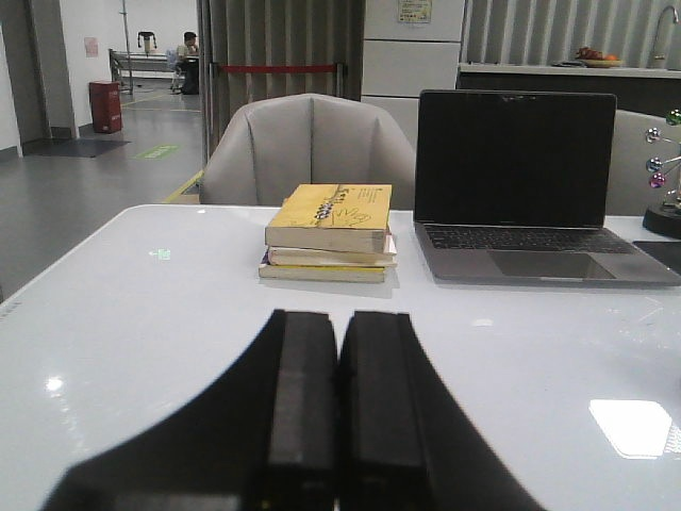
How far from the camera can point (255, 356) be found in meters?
0.094

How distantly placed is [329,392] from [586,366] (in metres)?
0.458

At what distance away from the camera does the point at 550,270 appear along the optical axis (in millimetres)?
655

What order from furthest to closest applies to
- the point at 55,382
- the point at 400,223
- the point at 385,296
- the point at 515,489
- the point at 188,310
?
the point at 400,223 → the point at 385,296 → the point at 188,310 → the point at 55,382 → the point at 515,489

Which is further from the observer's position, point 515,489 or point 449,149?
point 449,149

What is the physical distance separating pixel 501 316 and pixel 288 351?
49.9 centimetres

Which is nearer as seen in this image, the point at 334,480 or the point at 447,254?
the point at 334,480

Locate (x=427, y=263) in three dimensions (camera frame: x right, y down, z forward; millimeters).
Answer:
(113, 42, 688)

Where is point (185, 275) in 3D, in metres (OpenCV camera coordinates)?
(-0.190, 0.053, 0.639)

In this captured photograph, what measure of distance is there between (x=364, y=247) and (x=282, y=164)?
59.3cm

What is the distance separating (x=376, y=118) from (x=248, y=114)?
11.26 inches

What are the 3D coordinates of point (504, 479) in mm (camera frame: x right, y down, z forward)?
(21, 32, 68)

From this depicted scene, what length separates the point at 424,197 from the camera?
821mm

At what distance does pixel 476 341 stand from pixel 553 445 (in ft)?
0.463

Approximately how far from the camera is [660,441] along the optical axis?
38.5cm

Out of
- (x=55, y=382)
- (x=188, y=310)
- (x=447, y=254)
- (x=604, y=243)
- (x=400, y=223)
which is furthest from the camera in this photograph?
(x=400, y=223)

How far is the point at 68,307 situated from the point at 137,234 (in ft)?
0.740

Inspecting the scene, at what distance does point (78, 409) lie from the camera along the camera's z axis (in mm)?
402

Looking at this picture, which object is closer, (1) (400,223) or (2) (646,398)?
(2) (646,398)

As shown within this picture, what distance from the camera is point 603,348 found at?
1.656ft

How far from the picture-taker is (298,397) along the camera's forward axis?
8.5 cm

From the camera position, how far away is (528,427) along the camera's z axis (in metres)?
0.396

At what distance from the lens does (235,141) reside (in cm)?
112.2
